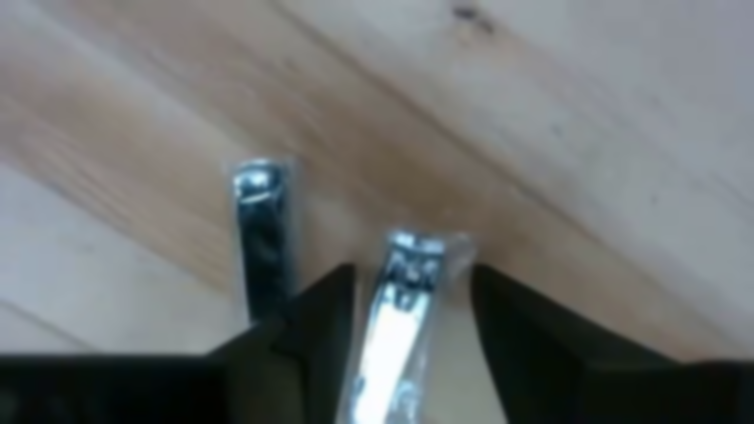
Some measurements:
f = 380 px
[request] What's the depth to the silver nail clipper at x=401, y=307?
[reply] About 10.9 cm
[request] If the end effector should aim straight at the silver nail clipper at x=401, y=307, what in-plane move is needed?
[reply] 0.4 cm to the left, then 0.7 cm down
